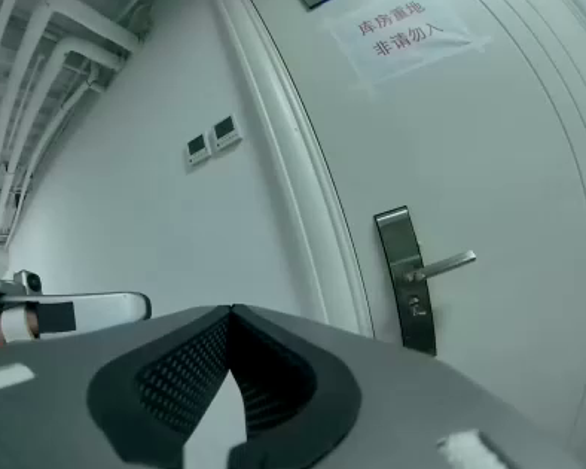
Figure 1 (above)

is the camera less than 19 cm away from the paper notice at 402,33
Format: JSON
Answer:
{"value": false}
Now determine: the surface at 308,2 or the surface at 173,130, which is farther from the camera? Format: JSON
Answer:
{"value": "surface at 173,130"}
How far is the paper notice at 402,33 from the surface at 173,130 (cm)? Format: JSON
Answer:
{"value_cm": 72.2}
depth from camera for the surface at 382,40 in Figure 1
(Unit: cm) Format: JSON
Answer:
{"value_cm": 41.6}
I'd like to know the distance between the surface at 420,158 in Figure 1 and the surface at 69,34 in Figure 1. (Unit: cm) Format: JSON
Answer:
{"value_cm": 141.1}
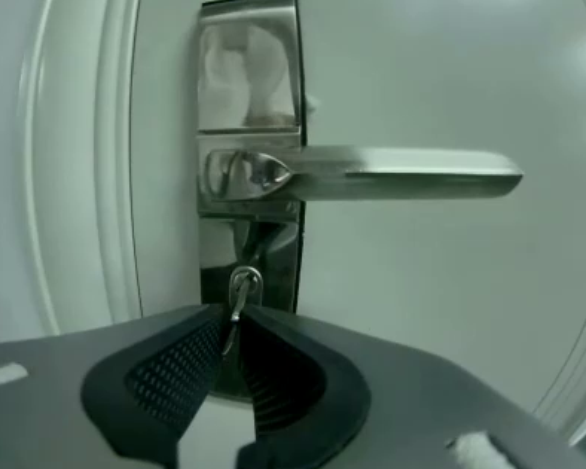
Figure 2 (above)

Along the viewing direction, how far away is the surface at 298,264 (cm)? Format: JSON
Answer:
{"value_cm": 14.7}
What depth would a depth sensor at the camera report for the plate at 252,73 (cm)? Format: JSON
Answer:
{"value_cm": 10.8}
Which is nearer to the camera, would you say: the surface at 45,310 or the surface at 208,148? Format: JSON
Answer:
{"value": "surface at 208,148"}
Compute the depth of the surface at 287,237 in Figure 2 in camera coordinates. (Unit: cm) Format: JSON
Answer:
{"value_cm": 13.8}
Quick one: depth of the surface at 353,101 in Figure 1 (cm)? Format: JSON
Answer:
{"value_cm": 46.6}
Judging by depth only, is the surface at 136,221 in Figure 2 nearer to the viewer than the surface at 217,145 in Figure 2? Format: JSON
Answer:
{"value": false}
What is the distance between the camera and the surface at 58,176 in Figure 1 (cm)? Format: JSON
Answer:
{"value_cm": 100.5}
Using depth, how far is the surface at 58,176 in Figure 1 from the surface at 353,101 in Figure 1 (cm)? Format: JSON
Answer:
{"value_cm": 186.7}
